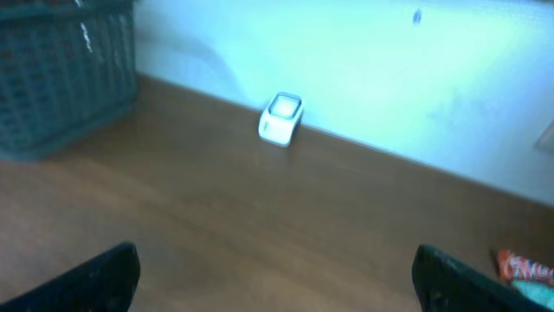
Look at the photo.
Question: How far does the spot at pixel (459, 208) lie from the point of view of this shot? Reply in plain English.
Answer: About 62cm.

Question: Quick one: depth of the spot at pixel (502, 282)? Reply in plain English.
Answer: Maybe 48cm.

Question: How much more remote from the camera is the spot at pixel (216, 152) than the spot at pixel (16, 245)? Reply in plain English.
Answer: Close to 25cm.

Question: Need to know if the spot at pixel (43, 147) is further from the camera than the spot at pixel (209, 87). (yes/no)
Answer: no

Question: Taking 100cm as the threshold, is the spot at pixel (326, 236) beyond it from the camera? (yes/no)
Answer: no

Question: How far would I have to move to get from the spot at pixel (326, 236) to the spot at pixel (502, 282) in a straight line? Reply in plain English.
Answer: I get 31cm.

